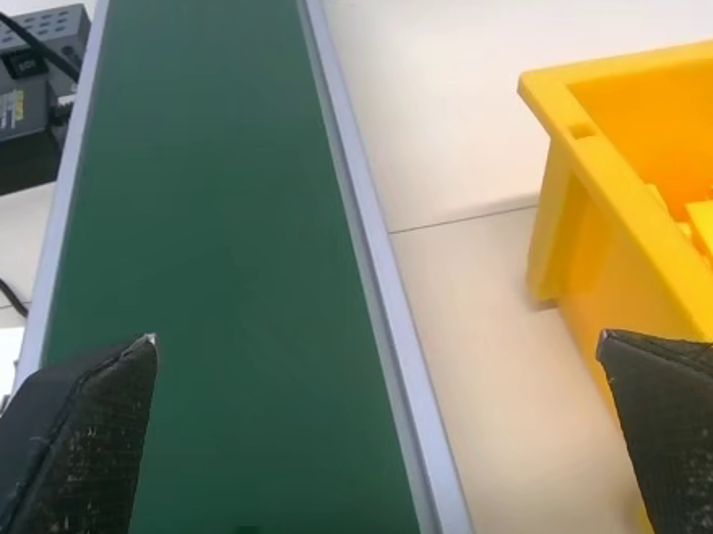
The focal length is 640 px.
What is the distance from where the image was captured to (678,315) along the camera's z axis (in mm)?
142

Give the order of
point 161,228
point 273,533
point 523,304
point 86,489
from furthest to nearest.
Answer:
point 523,304 > point 161,228 > point 273,533 > point 86,489

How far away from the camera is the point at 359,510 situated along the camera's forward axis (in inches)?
4.88

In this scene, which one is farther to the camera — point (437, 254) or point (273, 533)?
point (437, 254)

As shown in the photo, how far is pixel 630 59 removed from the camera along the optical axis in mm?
209

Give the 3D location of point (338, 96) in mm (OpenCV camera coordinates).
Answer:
(-6, -58, 219)

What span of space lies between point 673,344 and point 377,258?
3.43 inches

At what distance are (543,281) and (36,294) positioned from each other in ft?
0.515

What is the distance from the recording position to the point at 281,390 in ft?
0.470

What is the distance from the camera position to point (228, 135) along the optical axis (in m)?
0.210

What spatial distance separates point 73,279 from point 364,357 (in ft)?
0.275

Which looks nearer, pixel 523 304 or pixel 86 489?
pixel 86 489

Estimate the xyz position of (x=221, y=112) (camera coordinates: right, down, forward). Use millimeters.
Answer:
(-46, -52, 219)

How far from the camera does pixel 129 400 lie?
0.087m

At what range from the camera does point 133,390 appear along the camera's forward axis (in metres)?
0.089

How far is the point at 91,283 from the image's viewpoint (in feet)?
0.558

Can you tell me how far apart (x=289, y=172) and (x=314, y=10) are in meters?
0.101

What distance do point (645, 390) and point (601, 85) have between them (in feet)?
0.467

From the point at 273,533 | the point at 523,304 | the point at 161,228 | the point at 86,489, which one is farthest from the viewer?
the point at 523,304

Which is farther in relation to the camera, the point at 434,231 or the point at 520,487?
the point at 434,231

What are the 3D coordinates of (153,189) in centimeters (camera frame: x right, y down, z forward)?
(-6.2, -2.4, 19.5)

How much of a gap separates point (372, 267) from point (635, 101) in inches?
4.39

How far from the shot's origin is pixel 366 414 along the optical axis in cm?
13.8
